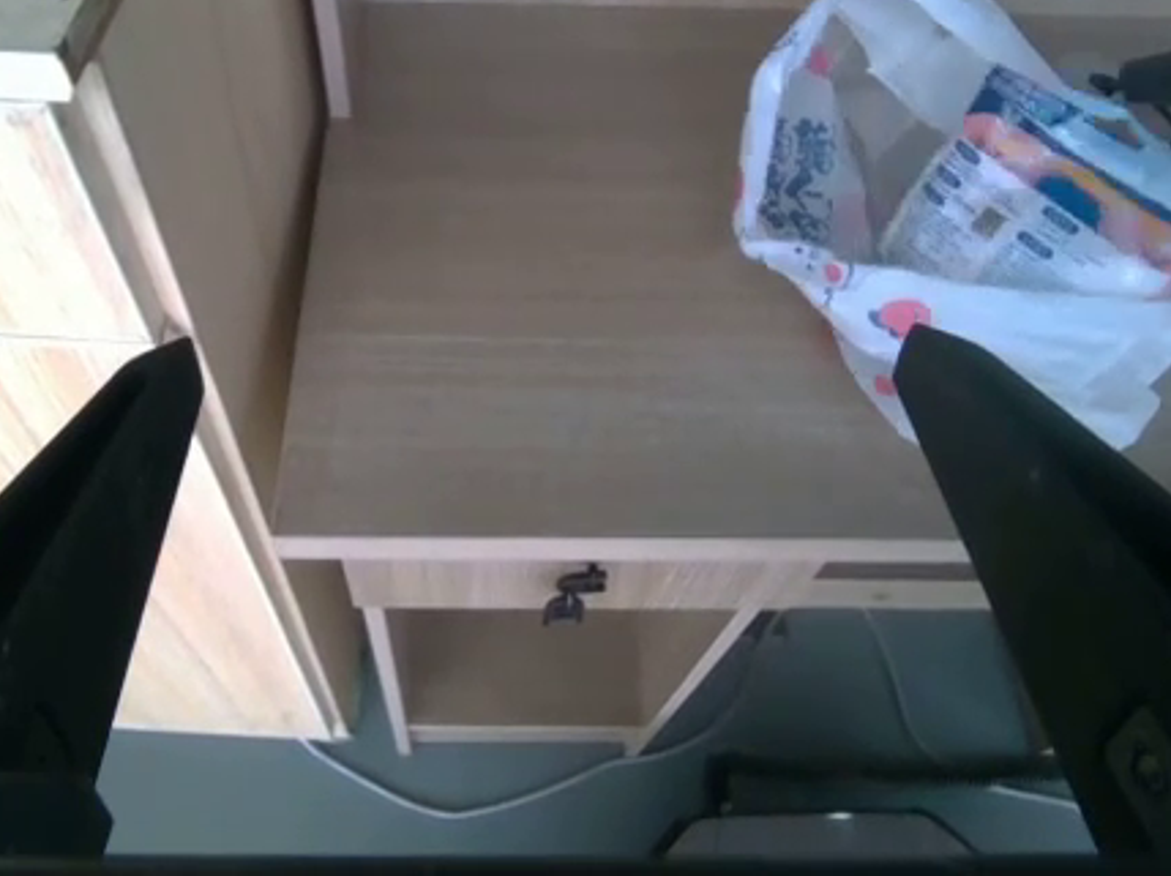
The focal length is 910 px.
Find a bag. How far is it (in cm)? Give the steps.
Position in the image: (967, 206)
Edges: (765, 62), (1150, 385)
Size in the image = √((1150 - 765)² + (385 - 62)²) = 503 px
Physical size ≈ 27.4 cm
Depth = focal length · physical size / size in the image = 910 · 27.4 / 503 = 49.6 cm
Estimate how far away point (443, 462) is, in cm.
50.5
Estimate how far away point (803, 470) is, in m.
0.507
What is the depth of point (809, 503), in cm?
49.6
